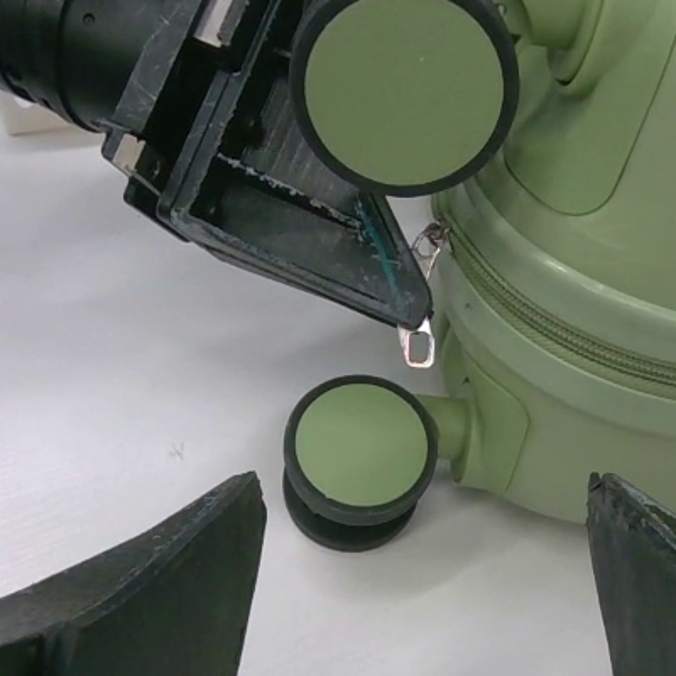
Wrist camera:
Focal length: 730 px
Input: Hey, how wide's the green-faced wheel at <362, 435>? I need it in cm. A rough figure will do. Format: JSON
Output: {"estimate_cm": 5}
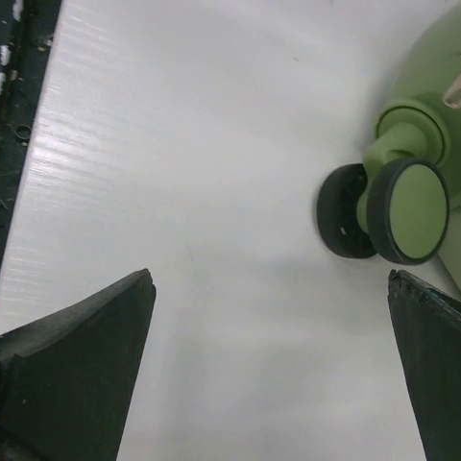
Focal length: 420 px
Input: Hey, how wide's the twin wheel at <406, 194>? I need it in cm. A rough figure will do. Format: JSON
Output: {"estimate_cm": 4}
